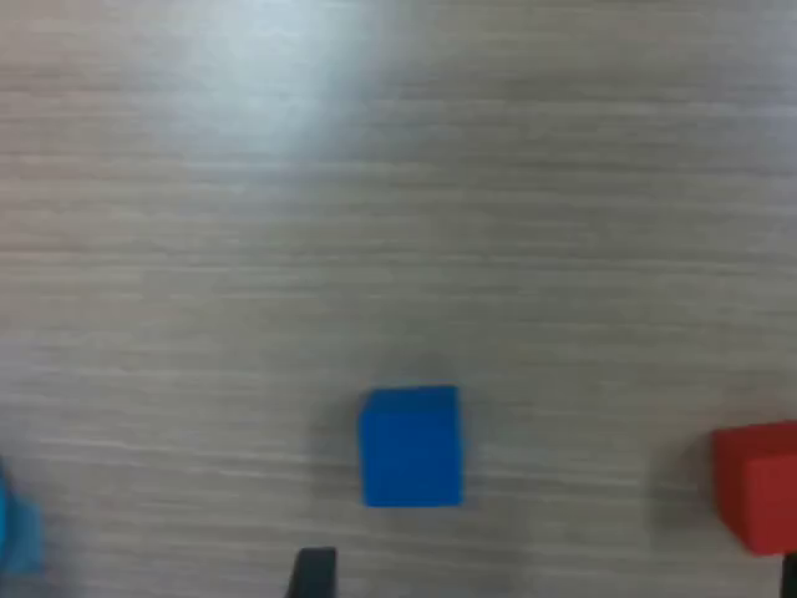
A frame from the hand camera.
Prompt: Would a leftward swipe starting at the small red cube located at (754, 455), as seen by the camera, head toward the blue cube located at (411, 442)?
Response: yes

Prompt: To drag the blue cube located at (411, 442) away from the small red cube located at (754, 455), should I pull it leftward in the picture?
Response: yes

